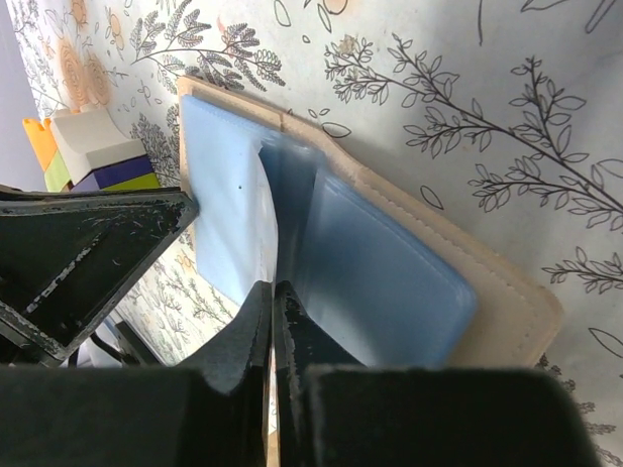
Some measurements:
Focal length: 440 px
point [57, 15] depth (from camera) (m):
0.258
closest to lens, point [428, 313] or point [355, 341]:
point [428, 313]
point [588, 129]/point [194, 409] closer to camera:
point [194, 409]
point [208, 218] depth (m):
0.189
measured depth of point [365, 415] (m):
0.032
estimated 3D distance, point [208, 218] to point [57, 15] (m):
0.185
